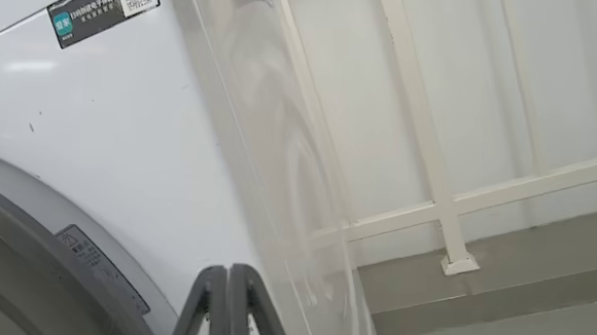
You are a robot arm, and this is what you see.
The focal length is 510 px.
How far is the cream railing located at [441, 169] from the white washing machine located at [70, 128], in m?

My estimate is 0.947 metres.

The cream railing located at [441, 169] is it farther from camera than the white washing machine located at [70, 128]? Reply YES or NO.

YES

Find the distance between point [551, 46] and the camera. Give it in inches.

Looks like 43.6 inches.

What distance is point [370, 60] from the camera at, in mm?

Around 1135 millimetres.

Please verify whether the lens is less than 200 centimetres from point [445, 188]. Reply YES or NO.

YES

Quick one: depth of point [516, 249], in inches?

Depth: 47.0 inches.

